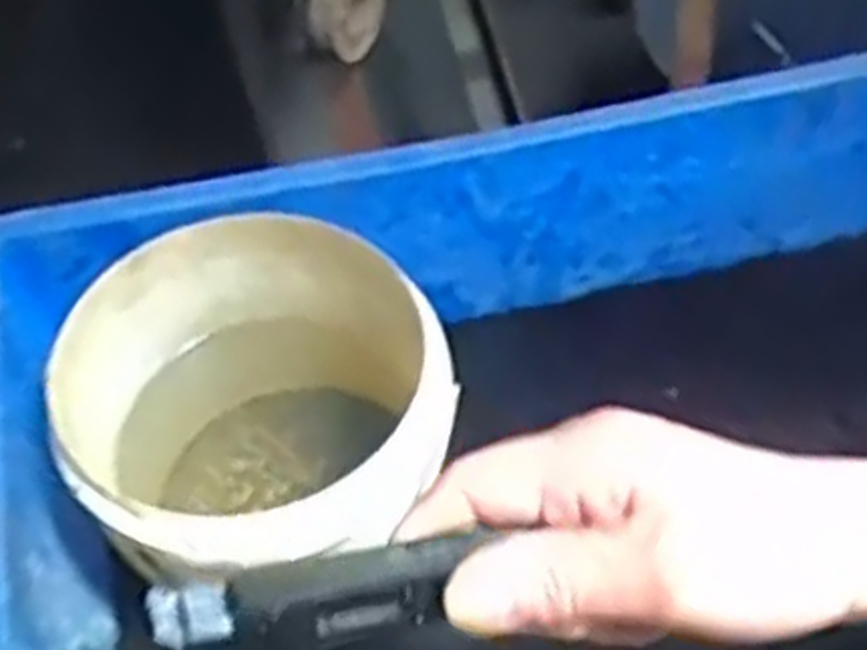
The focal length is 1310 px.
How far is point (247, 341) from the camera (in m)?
0.536
